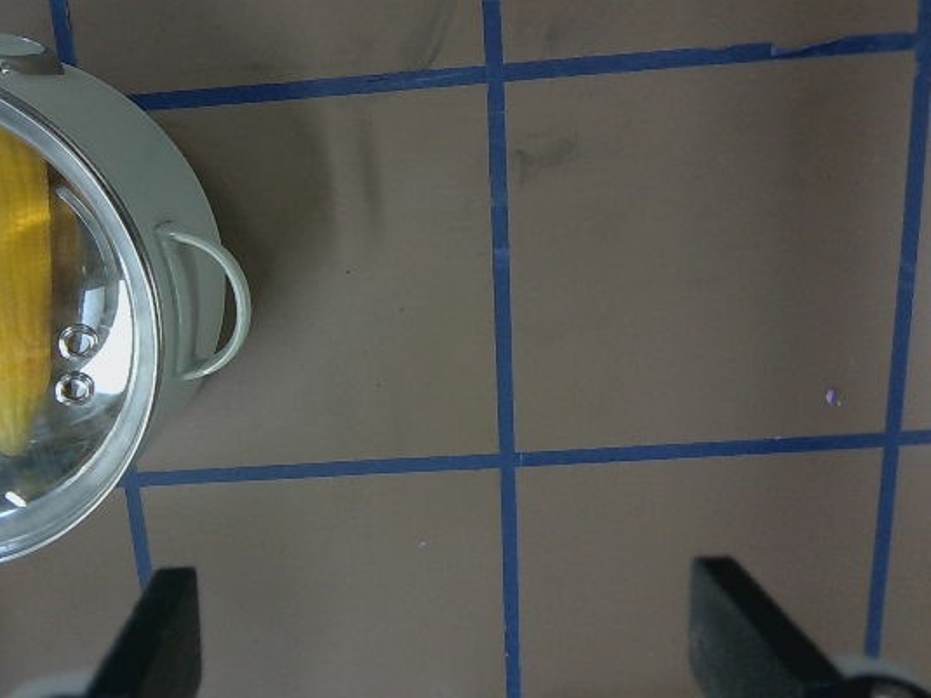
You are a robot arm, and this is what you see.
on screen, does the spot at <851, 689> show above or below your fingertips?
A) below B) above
A) below
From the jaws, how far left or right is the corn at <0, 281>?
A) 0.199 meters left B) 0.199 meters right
A) 0.199 meters left
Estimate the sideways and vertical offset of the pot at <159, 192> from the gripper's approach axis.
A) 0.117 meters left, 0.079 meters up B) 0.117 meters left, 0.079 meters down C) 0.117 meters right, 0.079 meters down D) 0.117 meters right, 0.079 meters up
A) 0.117 meters left, 0.079 meters up
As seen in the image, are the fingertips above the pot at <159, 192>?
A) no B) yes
A) no
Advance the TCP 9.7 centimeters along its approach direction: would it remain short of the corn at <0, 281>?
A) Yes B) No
A) Yes
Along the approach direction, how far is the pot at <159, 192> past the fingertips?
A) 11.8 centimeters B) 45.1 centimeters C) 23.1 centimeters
C) 23.1 centimeters
